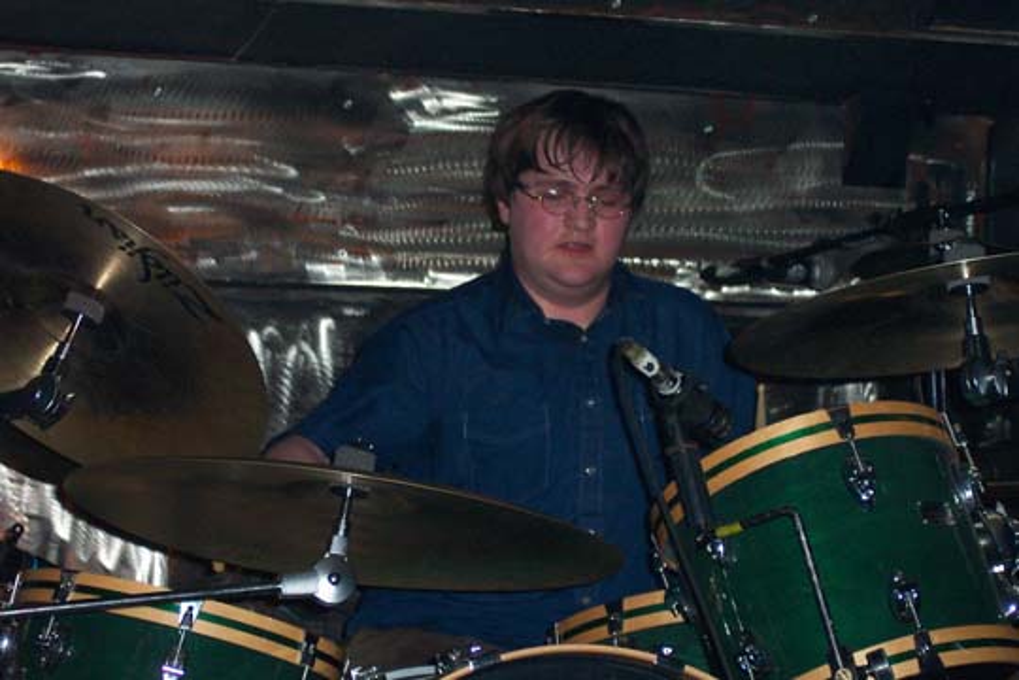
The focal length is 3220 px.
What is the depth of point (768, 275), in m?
3.679
